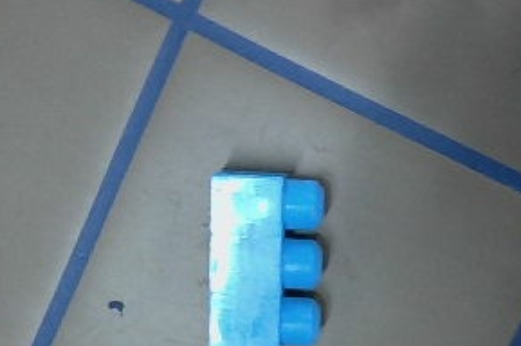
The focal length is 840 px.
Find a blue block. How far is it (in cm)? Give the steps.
Location: (258, 260)
Opposite edges: (209, 262), (321, 265)
Span in the image = sqrt((321 - 209)^2 + (265 - 262)^2) = 112 px
Real span: about 5.7 cm
Depth = focal length * real span / span in the image = 840 * 5.7 / 112 = 42.8 cm
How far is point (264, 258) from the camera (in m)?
0.429
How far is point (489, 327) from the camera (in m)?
0.463
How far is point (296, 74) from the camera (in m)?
0.447
